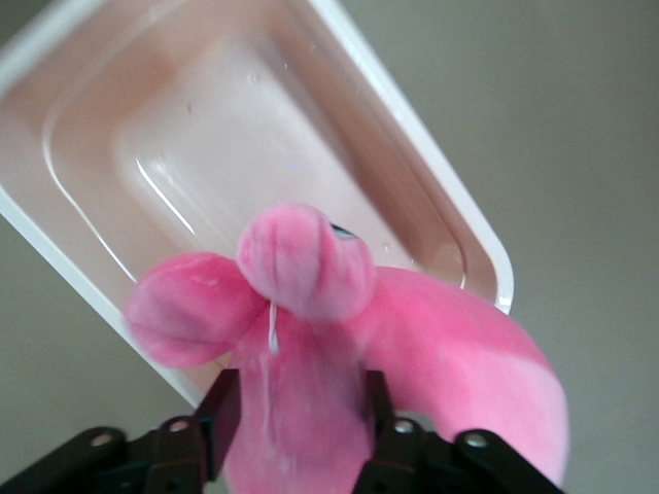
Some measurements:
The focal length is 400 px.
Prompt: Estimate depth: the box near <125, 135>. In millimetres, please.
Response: 366 millimetres

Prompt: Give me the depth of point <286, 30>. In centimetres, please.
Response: 35.4 centimetres

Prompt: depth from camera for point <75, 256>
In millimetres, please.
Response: 288 millimetres

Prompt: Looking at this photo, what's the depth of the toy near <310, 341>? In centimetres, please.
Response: 16.4 centimetres

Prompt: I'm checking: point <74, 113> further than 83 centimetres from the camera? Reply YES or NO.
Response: NO

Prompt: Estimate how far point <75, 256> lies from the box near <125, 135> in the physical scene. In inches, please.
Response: 5.3 inches

